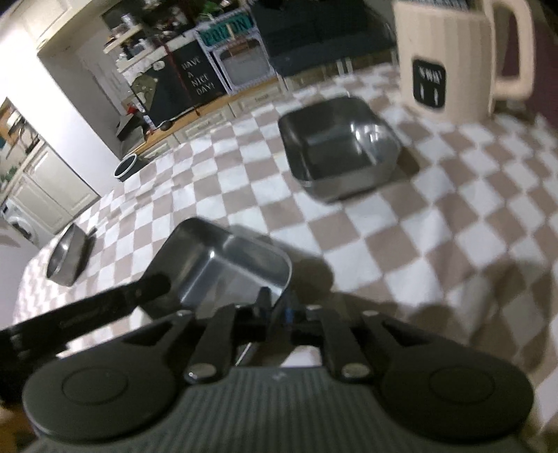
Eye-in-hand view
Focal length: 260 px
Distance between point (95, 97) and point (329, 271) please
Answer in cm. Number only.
232.1

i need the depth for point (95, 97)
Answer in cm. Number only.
149.9

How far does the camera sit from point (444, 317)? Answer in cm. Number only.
15.8

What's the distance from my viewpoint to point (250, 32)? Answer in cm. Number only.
128.9

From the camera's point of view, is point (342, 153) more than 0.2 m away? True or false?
true

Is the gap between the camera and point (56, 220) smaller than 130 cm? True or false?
false

